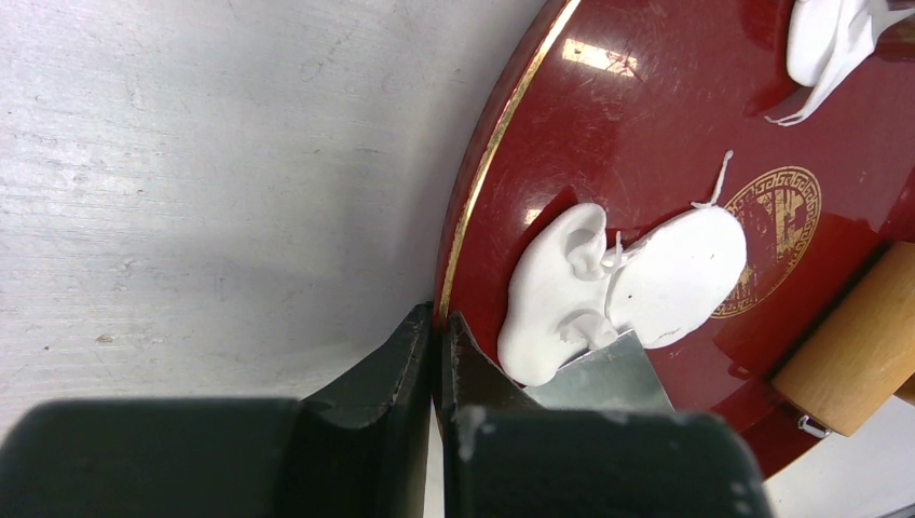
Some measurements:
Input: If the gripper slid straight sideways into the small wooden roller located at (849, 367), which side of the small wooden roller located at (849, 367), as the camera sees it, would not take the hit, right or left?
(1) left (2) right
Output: 2
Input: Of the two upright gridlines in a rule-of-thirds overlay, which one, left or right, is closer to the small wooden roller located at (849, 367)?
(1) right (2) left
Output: 1
